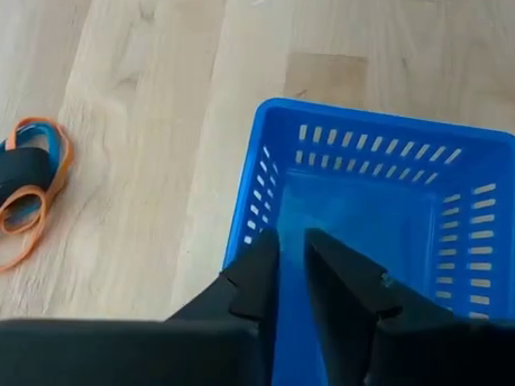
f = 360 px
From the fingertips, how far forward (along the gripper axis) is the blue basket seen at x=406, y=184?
Looks like 9.3 centimeters.
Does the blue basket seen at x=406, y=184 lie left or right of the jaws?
That's right.
